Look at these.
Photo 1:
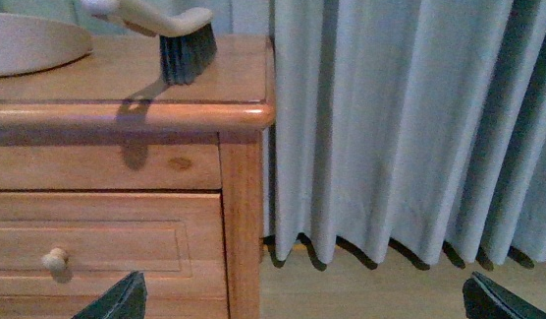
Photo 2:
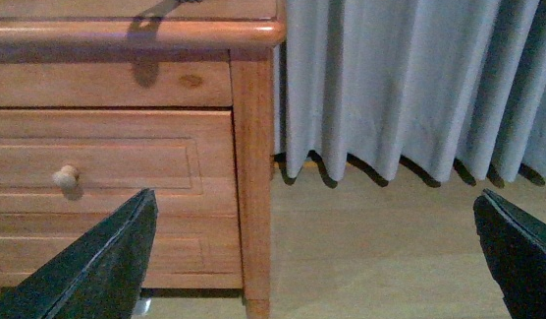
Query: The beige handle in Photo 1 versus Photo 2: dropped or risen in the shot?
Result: dropped
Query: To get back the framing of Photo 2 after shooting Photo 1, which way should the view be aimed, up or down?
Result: down
